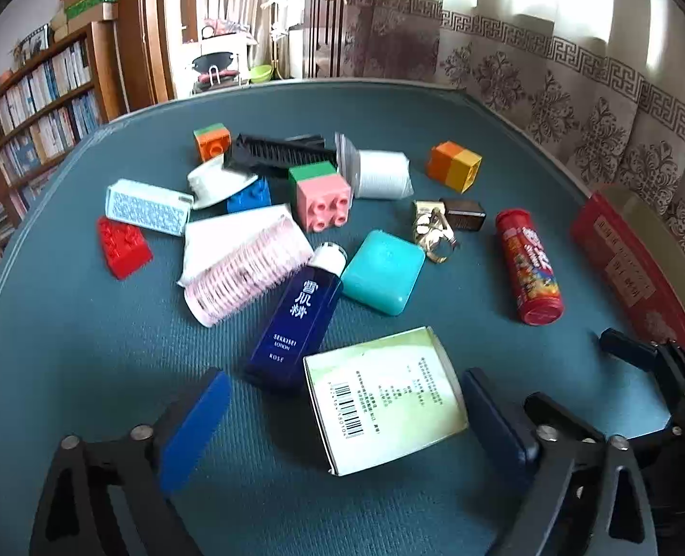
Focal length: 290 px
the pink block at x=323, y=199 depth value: 18 centimeters.
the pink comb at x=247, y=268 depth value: 14 centimeters.
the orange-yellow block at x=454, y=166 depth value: 23 centimeters.
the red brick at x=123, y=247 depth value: 16 centimeters.
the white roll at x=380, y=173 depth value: 20 centimeters.
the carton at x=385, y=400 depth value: 9 centimeters.
